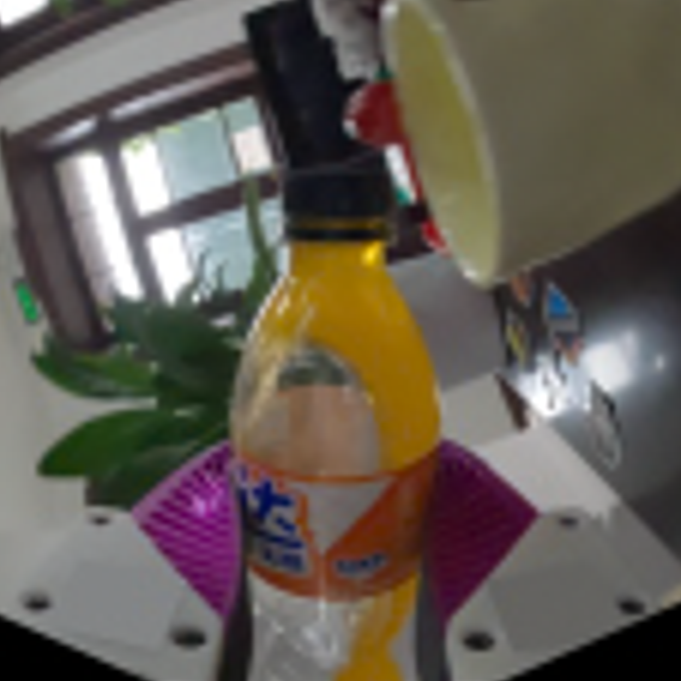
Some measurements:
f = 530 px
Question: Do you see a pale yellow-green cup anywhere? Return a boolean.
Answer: True

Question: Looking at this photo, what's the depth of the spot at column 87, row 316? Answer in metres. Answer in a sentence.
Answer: It's about 3.91 m away.

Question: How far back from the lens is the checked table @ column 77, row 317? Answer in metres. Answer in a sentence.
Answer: This photo doesn't show any checked table.

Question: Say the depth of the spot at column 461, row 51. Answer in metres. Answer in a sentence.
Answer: Its depth is about 0.12 m.

